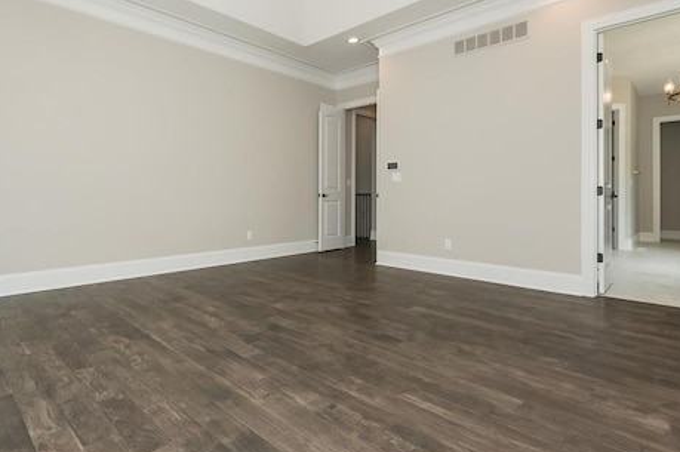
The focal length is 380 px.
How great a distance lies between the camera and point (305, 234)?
6.28 metres

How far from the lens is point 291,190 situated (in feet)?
19.6

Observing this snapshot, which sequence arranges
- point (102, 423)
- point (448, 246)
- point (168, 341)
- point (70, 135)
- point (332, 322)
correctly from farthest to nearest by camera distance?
point (448, 246)
point (70, 135)
point (332, 322)
point (168, 341)
point (102, 423)

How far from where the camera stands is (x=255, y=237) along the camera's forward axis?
5.50 metres

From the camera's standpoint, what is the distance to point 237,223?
5240 mm

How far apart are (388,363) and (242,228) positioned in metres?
3.56

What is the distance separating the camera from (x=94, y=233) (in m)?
3.78

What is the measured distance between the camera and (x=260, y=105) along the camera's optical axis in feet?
17.7

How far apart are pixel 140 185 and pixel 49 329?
2.06 meters

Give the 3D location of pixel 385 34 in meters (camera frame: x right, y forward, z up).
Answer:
(0.58, 4.92, 2.55)

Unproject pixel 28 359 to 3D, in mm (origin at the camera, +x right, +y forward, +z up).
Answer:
(-1817, 2055, -773)

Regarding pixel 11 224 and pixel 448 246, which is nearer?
pixel 11 224

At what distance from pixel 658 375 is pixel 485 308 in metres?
1.23

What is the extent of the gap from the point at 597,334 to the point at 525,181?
179 cm

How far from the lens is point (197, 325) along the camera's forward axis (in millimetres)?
2738

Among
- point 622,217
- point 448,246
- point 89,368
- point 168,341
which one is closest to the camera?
point 89,368

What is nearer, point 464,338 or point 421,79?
point 464,338

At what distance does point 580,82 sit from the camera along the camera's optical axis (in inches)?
151

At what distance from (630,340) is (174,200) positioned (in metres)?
4.43

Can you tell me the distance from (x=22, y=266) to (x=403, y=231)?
4.27 m

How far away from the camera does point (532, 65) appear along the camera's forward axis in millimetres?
4066

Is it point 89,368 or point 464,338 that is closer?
point 89,368

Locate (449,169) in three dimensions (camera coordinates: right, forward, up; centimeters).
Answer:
(128, 471, 70)
